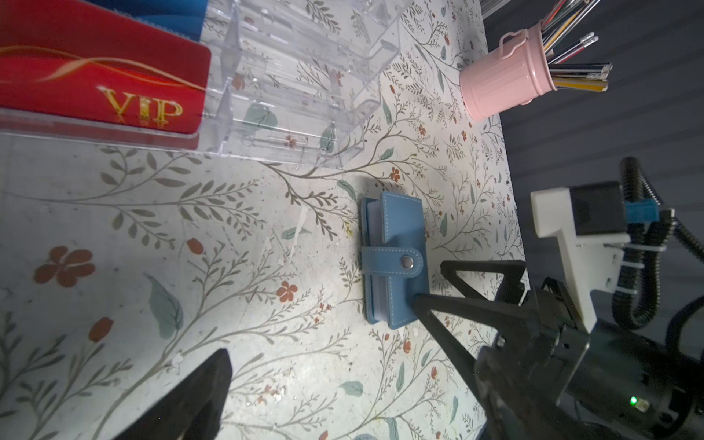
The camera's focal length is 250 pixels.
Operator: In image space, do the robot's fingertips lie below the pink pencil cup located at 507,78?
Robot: yes
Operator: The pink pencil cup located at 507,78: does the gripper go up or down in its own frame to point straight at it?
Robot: up
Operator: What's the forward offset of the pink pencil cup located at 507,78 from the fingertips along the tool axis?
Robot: 0.357 m
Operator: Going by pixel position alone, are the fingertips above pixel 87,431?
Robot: yes
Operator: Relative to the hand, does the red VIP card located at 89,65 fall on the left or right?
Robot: left
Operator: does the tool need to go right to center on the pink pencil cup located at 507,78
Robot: yes
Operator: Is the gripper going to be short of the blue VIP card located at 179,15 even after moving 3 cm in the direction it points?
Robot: yes
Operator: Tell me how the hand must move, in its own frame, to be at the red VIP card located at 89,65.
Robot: left 0.100 m; up 0.095 m; forward 0.050 m
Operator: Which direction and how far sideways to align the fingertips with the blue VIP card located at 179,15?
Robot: left 0.075 m
